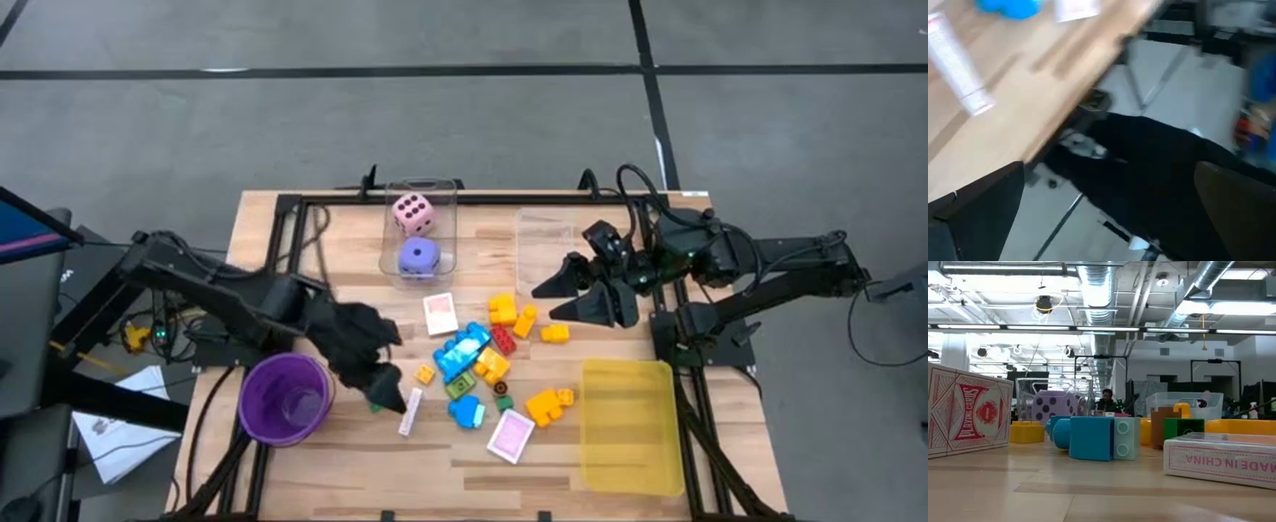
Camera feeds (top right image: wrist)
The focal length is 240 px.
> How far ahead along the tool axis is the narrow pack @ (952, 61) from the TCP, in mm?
120 millimeters.
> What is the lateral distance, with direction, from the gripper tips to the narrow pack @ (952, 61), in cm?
Left by 13 centimeters.
